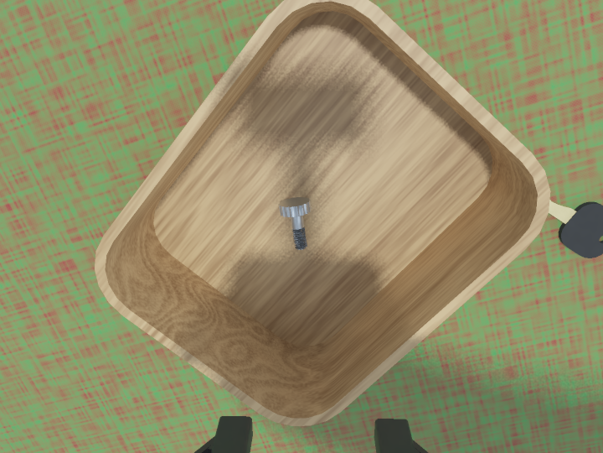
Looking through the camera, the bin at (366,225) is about 23.3 cm away.
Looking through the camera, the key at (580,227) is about 22.6 cm away.
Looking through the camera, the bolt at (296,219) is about 22.3 cm away.
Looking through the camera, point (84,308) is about 26.3 cm away.
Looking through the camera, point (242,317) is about 24.7 cm away.
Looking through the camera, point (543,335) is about 25.0 cm away.
